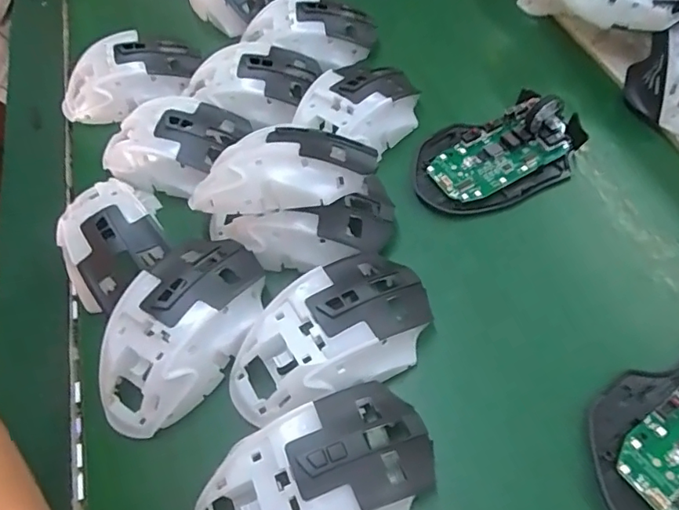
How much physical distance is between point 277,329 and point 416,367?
0.078m

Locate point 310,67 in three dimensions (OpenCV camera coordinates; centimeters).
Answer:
(-2.2, -14.2, 39.4)

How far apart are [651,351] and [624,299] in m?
0.031

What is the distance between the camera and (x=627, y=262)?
296mm

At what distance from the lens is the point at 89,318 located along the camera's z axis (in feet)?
1.063

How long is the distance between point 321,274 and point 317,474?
100 millimetres

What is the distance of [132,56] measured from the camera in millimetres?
401

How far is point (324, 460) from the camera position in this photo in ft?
0.732

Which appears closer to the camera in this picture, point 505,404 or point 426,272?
point 505,404

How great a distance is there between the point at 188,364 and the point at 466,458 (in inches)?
5.79

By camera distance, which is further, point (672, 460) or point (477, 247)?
point (477, 247)

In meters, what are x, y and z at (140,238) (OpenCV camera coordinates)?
(-0.120, -0.010, 0.312)

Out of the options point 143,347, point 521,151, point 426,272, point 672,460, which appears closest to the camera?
point 672,460

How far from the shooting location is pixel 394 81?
1.196 ft

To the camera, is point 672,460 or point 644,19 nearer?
point 672,460

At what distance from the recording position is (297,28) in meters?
0.395

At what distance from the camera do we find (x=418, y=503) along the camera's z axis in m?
0.246

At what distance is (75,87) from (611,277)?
0.413 m

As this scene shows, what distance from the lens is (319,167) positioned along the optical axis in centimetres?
28.8

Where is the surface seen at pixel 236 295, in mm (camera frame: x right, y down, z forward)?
(-56, 22, 282)

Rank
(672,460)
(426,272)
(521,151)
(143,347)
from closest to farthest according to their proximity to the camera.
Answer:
(672,460)
(143,347)
(426,272)
(521,151)

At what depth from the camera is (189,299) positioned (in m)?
0.274
